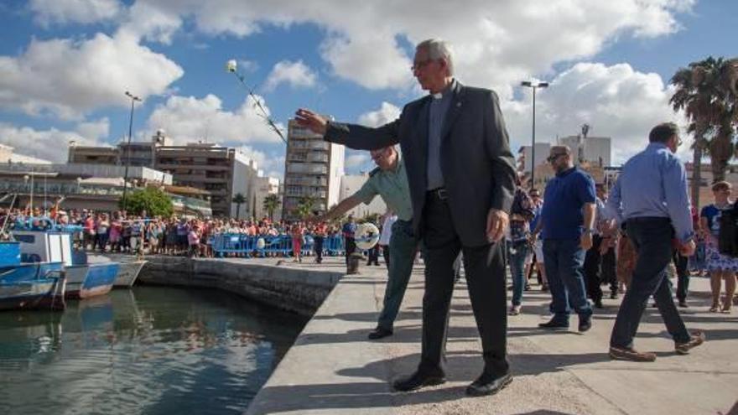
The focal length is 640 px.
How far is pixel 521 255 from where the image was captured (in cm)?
775

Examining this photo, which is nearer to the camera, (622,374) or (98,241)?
(622,374)

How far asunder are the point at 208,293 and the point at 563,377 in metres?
20.6

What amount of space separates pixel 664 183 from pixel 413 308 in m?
3.71

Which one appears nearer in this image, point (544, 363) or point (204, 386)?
point (544, 363)

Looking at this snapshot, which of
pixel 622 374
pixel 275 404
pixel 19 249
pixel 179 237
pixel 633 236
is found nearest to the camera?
pixel 275 404

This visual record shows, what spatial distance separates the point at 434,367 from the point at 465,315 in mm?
3452

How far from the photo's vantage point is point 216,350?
11312 mm

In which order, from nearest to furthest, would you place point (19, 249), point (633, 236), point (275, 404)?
point (275, 404)
point (633, 236)
point (19, 249)

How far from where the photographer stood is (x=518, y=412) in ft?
10.2

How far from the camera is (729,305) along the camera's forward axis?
8.30 meters

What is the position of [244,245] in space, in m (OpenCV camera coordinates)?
(-5.64, 1.71, 28.78)

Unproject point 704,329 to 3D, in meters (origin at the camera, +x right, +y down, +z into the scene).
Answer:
(3.49, 1.26, 6.61)

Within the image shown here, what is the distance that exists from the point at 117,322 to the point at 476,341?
40.2 ft

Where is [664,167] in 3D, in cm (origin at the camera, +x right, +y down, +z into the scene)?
(222, -30, 478)

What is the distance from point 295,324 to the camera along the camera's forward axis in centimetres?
1584

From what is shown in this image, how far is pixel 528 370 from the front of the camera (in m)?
4.12

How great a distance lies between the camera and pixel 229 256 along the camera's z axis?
93.7 ft

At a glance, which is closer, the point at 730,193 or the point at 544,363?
the point at 544,363

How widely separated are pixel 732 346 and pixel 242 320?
12.5 m

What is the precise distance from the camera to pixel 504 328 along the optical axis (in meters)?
3.45

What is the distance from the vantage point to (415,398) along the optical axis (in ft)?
10.9

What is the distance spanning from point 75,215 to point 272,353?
986 inches
